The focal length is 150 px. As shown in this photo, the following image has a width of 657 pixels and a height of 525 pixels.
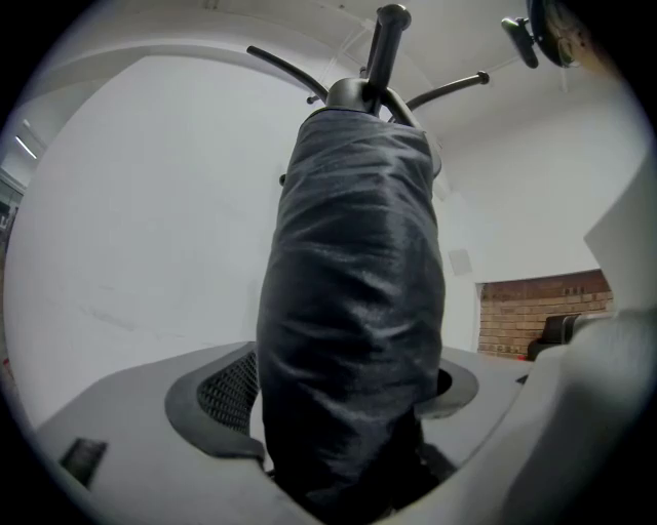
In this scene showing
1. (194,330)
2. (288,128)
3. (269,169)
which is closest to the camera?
(194,330)

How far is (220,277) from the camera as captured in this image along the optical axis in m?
0.323

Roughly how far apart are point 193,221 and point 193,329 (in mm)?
262

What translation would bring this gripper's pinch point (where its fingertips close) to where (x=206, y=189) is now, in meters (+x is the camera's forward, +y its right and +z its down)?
(0.222, -0.340, -0.252)

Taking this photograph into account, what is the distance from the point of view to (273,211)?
418mm

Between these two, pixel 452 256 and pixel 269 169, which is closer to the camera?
pixel 269 169

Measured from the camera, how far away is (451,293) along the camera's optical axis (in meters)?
1.036

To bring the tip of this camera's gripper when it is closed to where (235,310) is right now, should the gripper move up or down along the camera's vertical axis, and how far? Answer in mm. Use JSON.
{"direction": "down", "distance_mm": 62}

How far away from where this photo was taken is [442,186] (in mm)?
1222

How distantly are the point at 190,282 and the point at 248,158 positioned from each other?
0.397m

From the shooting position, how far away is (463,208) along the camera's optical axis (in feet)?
3.780

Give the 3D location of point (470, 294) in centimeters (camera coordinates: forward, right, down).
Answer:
(100.9, 117.2, 27.2)

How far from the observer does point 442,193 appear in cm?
118.9

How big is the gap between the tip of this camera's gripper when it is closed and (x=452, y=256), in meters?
1.439

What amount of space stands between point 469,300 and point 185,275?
1.683 m

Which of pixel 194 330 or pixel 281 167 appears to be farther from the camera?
pixel 281 167

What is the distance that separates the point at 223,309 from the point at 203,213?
24.6 cm

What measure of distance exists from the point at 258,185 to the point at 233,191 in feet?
0.241

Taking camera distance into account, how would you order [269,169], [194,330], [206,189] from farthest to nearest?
[269,169]
[206,189]
[194,330]

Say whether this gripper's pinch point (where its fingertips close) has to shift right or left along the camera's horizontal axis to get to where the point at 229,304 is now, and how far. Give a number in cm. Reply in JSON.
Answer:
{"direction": "left", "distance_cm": 24.5}

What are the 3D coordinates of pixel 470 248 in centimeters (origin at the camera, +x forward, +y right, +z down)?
(103.0, 118.2, -11.3)

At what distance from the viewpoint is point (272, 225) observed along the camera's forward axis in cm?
41.0

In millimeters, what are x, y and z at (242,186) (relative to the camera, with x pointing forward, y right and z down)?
(381, -246, -217)

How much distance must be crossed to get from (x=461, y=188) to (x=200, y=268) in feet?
6.779

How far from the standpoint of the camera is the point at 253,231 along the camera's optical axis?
1.245ft

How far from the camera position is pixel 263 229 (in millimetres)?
395

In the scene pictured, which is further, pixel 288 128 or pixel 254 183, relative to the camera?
pixel 288 128
